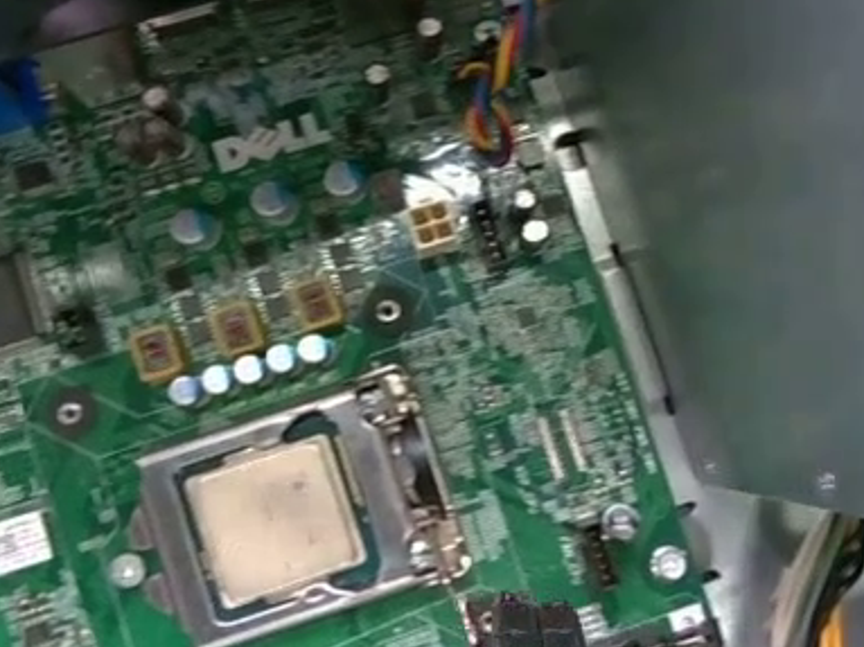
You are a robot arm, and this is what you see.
Operator: For my lab report, what is the width of the cpu?
Robot: about 3.4 centimeters
Operator: Calculate the distance from the cpu near x=265, y=521 to the green board near x=53, y=366.
Robot: about 6.0 centimeters
Operator: Compute the depth of the green board in camera coordinates.
Robot: about 20.1 centimeters
Operator: i need the depth for the cpu
Robot: about 19.7 centimeters
